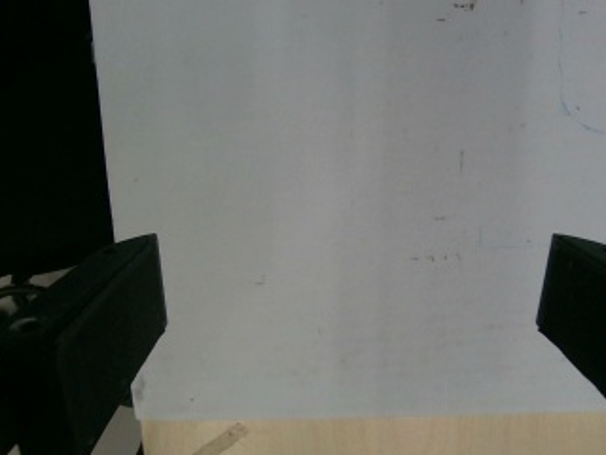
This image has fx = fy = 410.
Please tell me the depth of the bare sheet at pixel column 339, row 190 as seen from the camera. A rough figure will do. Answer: Close to 11 inches.
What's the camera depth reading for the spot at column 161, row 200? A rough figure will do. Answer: Looks like 11 inches.
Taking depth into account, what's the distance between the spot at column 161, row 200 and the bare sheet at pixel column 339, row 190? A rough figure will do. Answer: roughly 5 inches
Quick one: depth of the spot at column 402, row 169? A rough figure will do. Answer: Roughly 11 inches from the viewpoint.
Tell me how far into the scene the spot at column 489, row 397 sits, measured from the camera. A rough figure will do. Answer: Its depth is about 11 inches.
